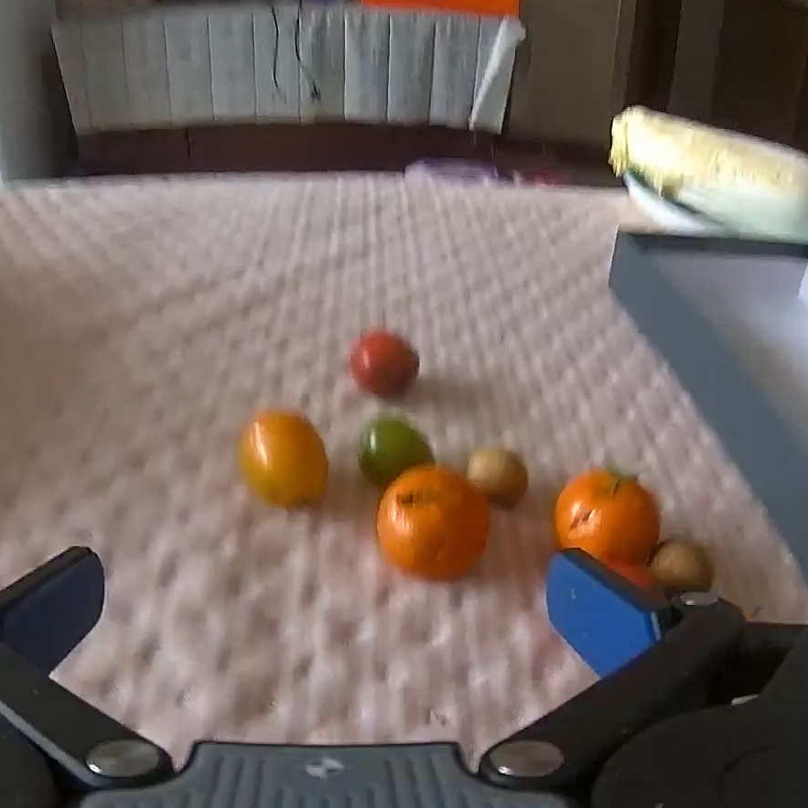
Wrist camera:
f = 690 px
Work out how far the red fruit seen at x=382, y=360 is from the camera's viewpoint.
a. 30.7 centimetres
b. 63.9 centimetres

a

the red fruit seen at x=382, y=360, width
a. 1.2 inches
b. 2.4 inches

a

